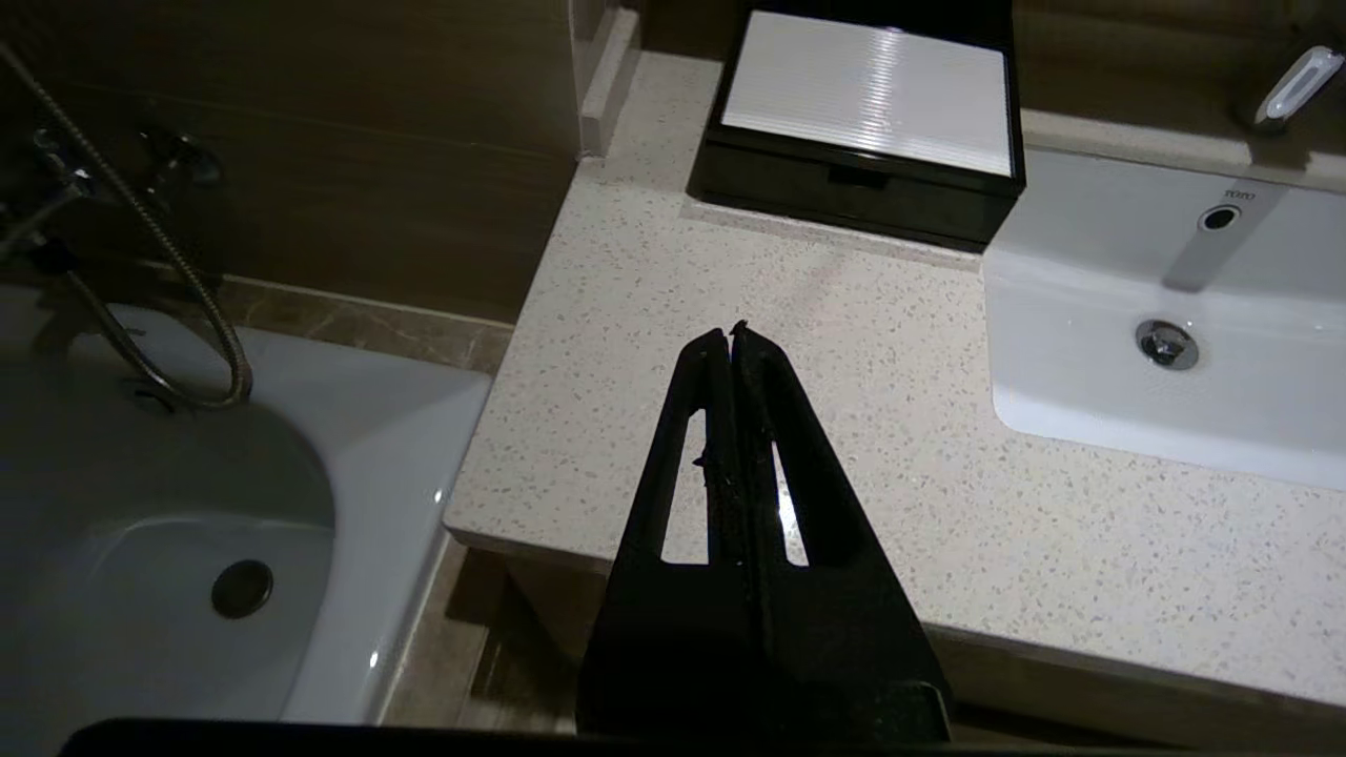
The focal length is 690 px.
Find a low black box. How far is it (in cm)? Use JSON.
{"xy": [862, 157], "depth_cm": 45.8}
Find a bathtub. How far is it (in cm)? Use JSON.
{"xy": [158, 506], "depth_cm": 96.8}
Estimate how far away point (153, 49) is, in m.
0.526
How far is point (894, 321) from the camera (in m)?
0.473
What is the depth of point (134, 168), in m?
0.631
